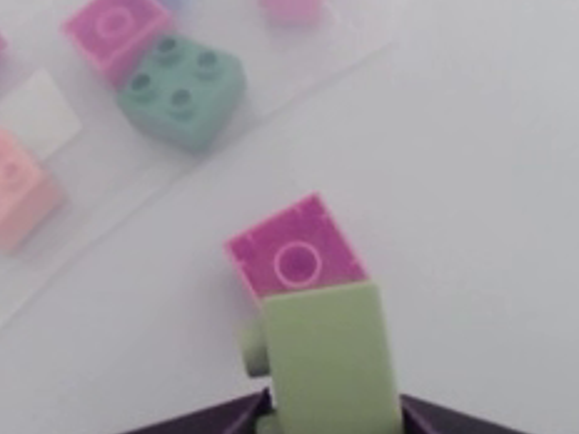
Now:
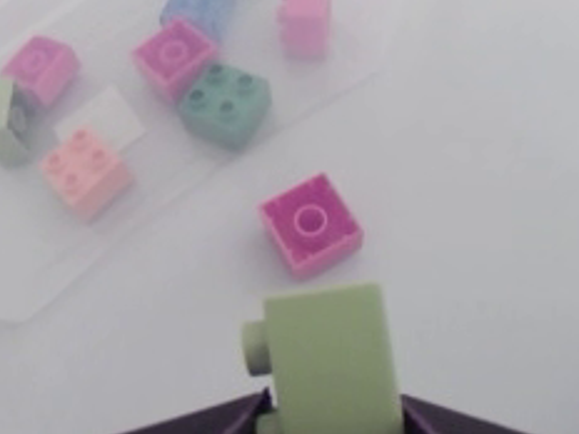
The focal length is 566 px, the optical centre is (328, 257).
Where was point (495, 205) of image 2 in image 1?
[543, 228]
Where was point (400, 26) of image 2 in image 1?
out of view
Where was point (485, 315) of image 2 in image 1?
[528, 379]
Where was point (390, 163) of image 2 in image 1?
[407, 169]
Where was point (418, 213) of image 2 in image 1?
[443, 239]
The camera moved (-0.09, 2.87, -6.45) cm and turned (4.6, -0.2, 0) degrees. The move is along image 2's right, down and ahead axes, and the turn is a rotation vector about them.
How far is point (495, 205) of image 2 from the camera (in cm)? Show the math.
Same point in image 1: (543, 228)
Lens distortion: too large to triangulate
Estimated depth: about 25.1 cm
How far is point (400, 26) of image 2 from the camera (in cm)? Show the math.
Same point in image 1: out of view, so can't triangulate
Estimated depth: about 28.7 cm
